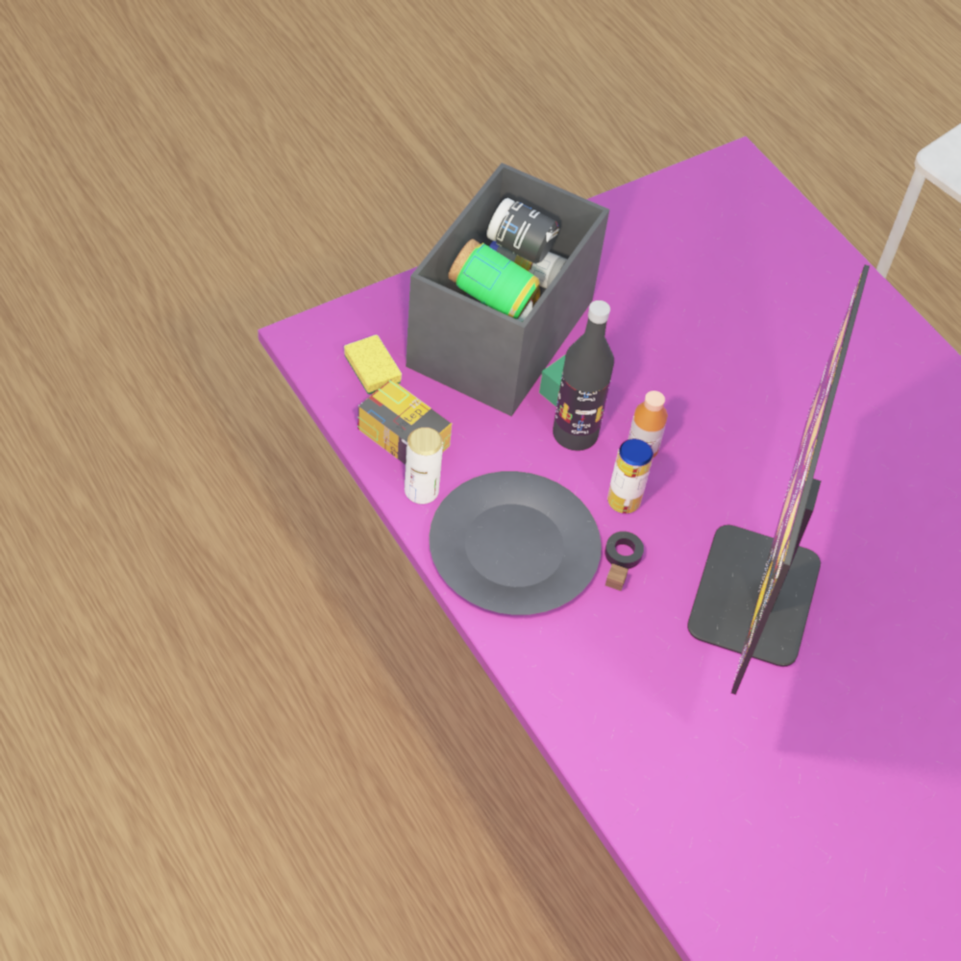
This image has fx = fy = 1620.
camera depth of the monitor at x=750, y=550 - 2.51 meters.
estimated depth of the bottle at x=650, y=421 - 2.54 meters.
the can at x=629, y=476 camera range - 2.46 meters.
